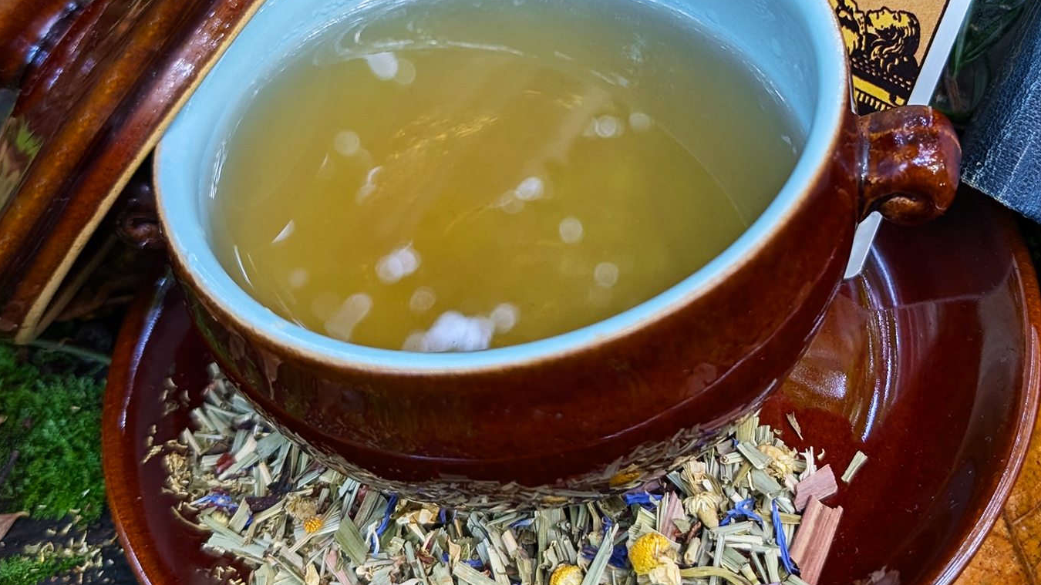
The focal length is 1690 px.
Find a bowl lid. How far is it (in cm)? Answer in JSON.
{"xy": [100, 90], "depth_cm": 24.5}
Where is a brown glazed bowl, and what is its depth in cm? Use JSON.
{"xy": [628, 353], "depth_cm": 22.8}
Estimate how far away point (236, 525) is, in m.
0.28
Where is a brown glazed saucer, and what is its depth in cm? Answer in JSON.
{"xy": [847, 393], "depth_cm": 29.0}
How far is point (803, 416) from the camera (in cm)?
28.9
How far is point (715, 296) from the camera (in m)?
0.23
